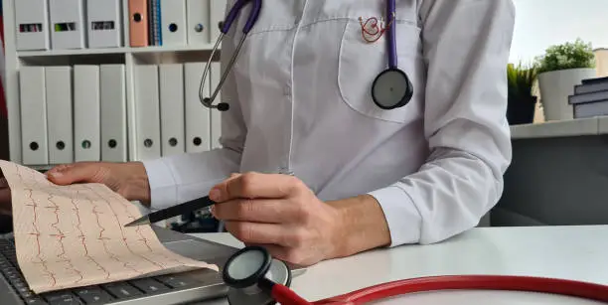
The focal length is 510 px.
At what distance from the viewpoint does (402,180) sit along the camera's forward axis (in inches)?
24.1

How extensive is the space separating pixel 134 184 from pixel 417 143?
0.47 metres

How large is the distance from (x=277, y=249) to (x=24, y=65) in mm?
1539

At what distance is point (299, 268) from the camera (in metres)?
0.46

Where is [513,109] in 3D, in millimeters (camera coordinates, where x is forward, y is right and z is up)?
(1374, 568, 116)

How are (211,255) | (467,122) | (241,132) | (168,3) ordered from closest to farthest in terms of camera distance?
(211,255)
(467,122)
(241,132)
(168,3)

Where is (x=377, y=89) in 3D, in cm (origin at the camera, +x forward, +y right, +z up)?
(70, 10, 9)

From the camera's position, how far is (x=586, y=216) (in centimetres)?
107

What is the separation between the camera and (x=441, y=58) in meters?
0.67

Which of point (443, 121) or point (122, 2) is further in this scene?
point (122, 2)

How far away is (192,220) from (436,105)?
3.31 feet

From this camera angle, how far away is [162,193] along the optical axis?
0.87 metres

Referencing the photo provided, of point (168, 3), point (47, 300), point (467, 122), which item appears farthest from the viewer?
point (168, 3)

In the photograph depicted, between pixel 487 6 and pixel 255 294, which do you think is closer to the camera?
pixel 255 294

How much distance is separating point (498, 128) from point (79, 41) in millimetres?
1393

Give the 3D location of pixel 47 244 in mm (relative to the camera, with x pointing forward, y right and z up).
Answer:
(448, -228, -82)

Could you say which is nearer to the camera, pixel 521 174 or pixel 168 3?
pixel 521 174

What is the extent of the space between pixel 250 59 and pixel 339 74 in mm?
165

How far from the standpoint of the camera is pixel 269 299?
330mm

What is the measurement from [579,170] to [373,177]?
592 mm

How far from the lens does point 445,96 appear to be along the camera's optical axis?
664 millimetres

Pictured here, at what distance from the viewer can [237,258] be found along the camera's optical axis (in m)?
0.37

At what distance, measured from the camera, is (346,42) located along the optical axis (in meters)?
0.73
